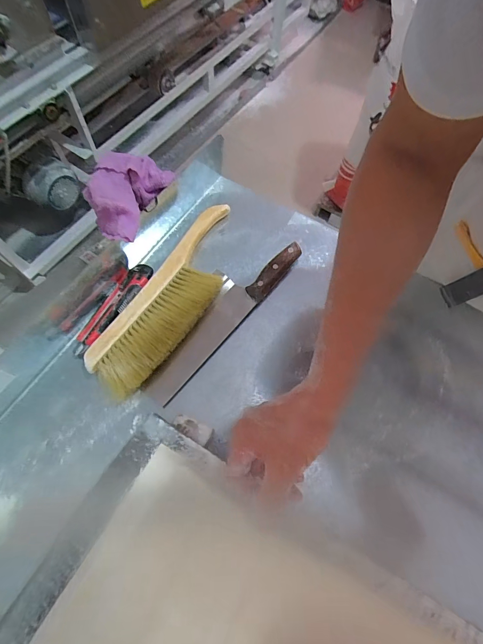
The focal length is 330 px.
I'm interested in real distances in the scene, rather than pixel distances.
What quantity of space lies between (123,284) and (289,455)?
1.136 feet

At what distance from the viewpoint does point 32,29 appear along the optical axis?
0.955 metres

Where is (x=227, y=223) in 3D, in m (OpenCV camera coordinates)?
(-0.025, -0.173, 0.583)

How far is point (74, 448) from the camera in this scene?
1.384 ft

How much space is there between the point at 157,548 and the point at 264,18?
8.605ft

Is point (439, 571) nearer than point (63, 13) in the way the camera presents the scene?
Yes

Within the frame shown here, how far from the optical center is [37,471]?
1.323 ft

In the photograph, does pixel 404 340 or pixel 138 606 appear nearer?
pixel 138 606

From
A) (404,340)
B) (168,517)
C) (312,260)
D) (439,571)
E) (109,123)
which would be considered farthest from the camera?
(109,123)

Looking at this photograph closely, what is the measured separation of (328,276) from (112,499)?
438 mm

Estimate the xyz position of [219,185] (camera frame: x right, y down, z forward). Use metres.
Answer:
(-0.041, -0.255, 0.622)

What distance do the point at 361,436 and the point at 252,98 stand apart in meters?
2.433

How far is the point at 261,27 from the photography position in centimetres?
200.0

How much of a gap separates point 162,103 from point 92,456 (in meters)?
1.603

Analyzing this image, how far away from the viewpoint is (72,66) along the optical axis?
1.015 m

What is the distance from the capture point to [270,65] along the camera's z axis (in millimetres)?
2293

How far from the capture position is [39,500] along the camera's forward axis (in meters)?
0.382

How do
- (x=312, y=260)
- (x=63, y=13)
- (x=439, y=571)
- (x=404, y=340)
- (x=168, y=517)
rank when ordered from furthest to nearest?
1. (x=63, y=13)
2. (x=312, y=260)
3. (x=404, y=340)
4. (x=439, y=571)
5. (x=168, y=517)

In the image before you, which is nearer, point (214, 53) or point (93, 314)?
point (93, 314)

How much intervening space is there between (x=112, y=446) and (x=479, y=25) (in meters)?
0.501

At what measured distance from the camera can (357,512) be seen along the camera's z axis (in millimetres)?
405

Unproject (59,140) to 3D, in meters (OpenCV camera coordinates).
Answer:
(-0.669, -0.669, 1.223)

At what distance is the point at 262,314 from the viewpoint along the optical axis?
0.510m
